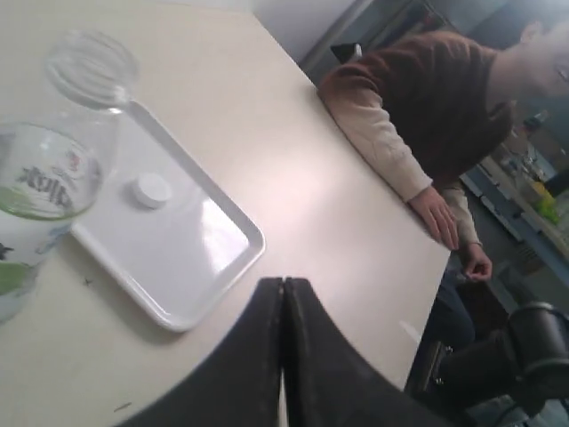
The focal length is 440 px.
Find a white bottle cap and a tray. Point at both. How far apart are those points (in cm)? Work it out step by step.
White bottle cap: at (153, 191), depth ≈ 46.3 cm
Tray: at (176, 255), depth ≈ 44.4 cm
Difference across the image ≈ 7.1 cm
Depth difference = 46.3 − 44.4 = 1.9 cm
Straight-line distance = √(difference across the image² + depth difference²) = √(7.1² + 1.9²) = 7.3 cm
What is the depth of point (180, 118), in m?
0.593
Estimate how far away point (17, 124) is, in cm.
22.5
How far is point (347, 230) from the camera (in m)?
0.685
